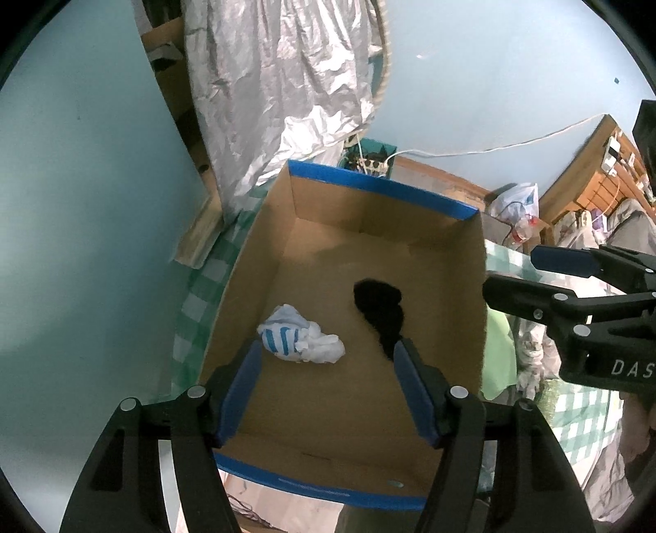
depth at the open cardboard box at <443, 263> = 0.32 m
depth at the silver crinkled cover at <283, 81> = 0.30 m
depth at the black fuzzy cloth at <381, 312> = 0.28 m
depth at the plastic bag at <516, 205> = 0.99 m
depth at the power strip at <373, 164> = 1.19 m
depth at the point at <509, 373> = 0.23 m
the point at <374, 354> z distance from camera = 0.28 m
